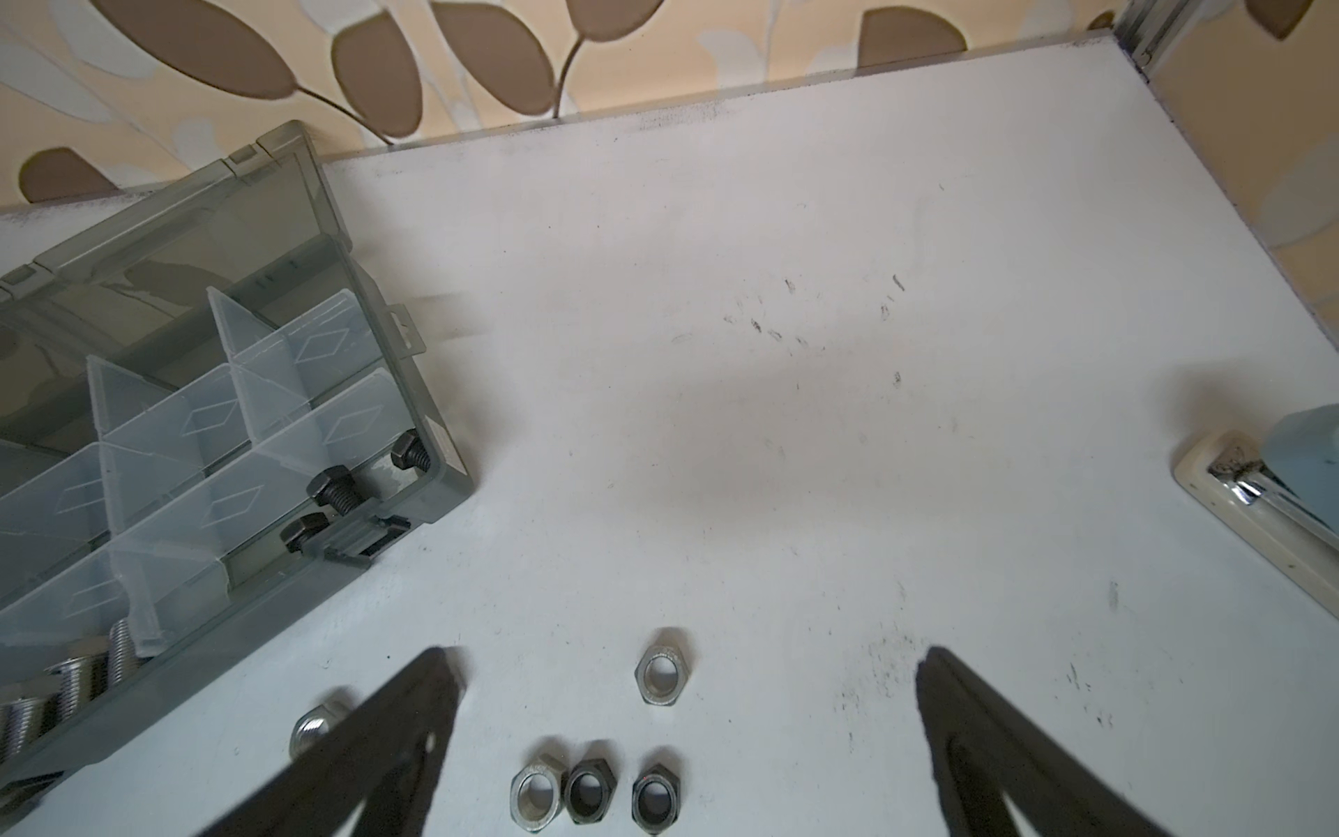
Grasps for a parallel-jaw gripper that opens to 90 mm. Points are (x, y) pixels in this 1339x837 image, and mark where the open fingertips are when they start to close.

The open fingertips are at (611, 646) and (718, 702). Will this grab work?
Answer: Yes

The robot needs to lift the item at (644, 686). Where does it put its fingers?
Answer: [[645, 624], [683, 730]]

